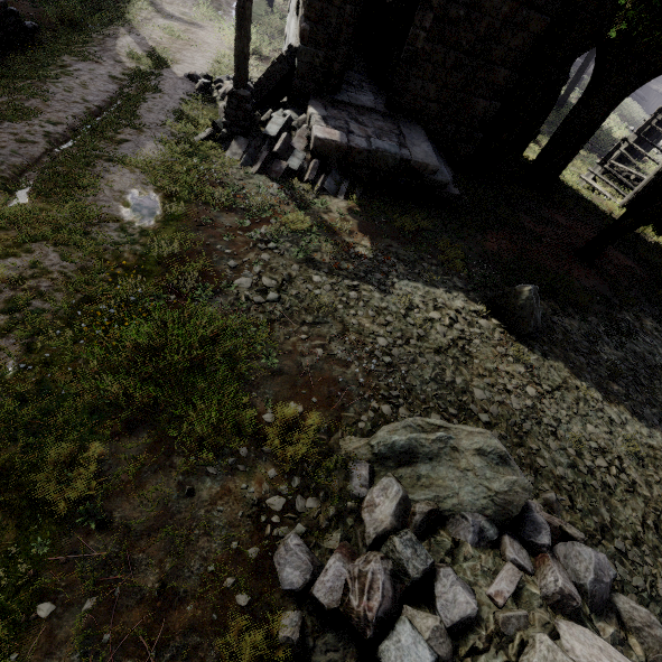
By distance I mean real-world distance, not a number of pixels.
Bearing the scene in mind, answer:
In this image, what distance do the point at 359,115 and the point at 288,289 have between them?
667cm

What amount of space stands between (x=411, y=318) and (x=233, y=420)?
3.82 meters

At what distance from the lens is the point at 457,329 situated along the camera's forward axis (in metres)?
6.91

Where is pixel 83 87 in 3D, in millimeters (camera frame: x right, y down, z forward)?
(-5955, -5845, 8987)

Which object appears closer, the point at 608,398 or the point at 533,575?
the point at 533,575

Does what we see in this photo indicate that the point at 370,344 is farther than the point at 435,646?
Yes

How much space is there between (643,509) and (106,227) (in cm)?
973

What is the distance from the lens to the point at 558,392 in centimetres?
662

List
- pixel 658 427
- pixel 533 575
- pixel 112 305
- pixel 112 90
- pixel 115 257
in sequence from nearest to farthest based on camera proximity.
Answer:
pixel 533 575
pixel 112 305
pixel 115 257
pixel 658 427
pixel 112 90

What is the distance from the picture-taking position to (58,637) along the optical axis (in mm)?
2886

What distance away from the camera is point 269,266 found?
263 inches

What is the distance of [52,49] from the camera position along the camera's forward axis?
32.2ft

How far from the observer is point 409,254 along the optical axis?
8.25 m

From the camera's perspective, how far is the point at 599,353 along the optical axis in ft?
26.1

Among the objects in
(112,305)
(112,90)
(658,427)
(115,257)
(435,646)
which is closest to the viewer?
(435,646)

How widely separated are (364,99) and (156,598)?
12154mm

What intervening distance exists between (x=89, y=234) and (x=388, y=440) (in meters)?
5.59

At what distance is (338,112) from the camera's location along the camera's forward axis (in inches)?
392

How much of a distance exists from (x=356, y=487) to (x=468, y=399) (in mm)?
2633

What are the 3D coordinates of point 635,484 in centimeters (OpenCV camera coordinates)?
(503, 254, 571)

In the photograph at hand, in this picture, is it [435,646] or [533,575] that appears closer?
[435,646]

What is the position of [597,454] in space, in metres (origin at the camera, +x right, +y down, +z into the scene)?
(4.46, 2.07, 5.82)

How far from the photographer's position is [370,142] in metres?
9.33
